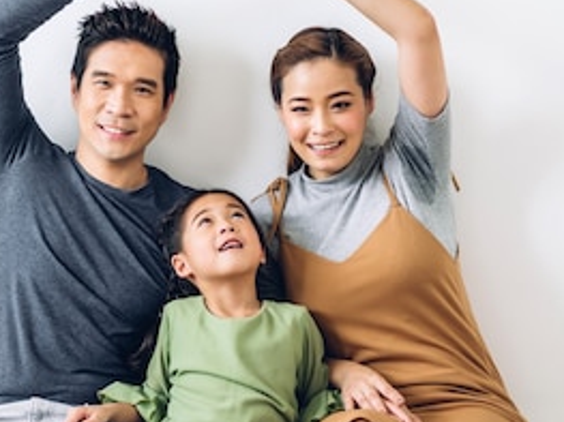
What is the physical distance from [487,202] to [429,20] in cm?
38

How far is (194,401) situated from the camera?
6.01 feet

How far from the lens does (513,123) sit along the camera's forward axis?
6.96 feet

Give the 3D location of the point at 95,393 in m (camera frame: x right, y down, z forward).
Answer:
(-0.30, 0.29, 1.94)

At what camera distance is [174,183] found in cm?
208

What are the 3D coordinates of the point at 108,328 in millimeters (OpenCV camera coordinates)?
(-284, 193, 1969)

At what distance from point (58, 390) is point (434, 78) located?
77cm

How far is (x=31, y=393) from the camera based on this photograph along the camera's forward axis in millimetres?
1918

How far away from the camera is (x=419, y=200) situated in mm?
1974

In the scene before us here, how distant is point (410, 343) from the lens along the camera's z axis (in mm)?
1958

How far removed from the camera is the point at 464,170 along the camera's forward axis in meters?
2.12

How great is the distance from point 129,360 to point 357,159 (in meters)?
0.51

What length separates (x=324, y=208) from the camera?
201 cm

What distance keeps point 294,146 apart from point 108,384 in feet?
1.64

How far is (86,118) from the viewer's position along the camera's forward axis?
6.54 feet

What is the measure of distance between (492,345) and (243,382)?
0.52 metres

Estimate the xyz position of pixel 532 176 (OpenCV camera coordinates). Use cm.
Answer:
(43, -6, 213)

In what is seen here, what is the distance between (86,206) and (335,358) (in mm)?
483
